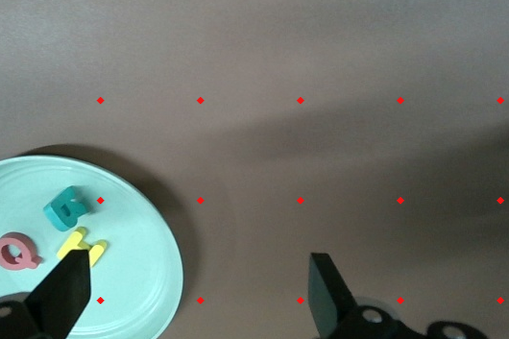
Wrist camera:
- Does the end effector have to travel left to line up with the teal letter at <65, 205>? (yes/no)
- yes
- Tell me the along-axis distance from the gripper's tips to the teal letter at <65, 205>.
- roughly 11.5cm
